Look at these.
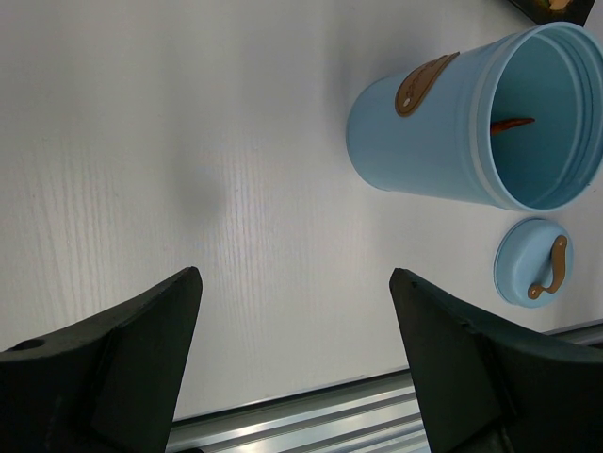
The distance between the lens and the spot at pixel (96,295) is 276 millimeters.
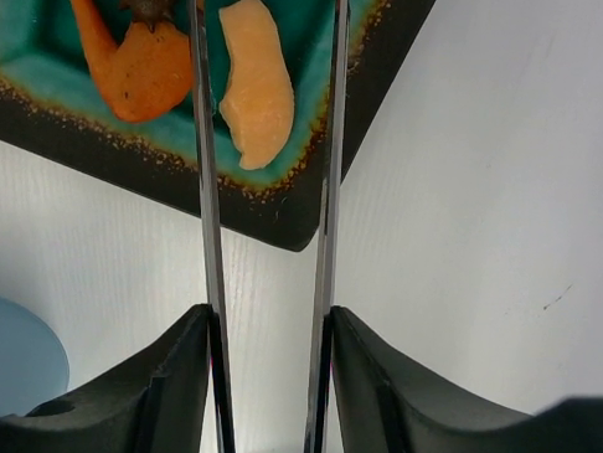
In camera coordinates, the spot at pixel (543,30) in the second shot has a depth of 271 millimeters.
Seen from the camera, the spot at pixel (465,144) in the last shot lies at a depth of 286 millimeters.
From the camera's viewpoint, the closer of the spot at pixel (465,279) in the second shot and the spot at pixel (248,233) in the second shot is the spot at pixel (248,233) in the second shot.
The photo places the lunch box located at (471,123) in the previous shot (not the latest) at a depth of 201 millimeters.
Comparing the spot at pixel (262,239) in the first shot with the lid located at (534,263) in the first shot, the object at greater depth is the lid located at (534,263) in the first shot.
